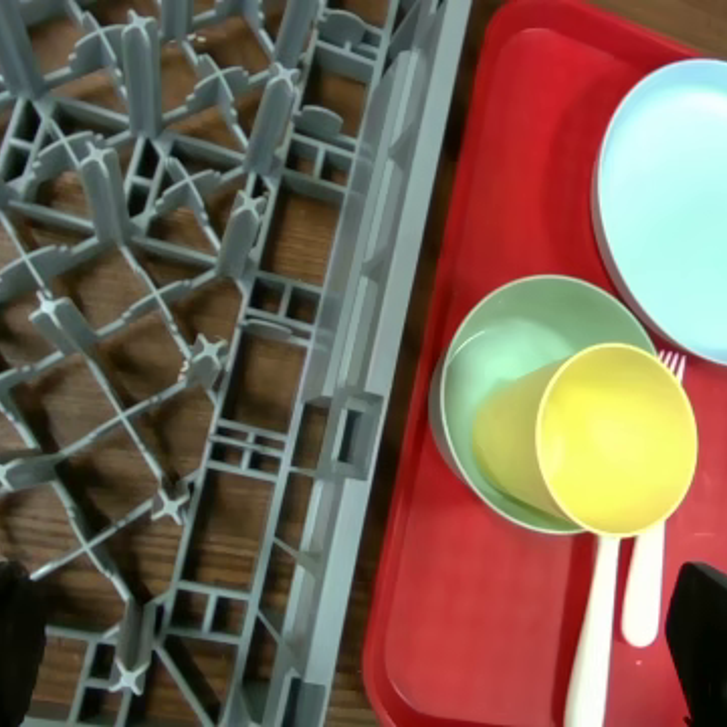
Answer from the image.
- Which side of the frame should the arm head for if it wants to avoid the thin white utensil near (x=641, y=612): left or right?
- left
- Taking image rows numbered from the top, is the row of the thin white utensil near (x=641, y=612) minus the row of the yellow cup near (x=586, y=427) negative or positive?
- positive
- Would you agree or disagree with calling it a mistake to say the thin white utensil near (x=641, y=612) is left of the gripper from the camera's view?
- agree
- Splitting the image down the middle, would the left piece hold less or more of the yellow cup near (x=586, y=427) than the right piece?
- less
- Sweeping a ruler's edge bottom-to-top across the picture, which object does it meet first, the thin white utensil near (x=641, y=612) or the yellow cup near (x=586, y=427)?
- the thin white utensil
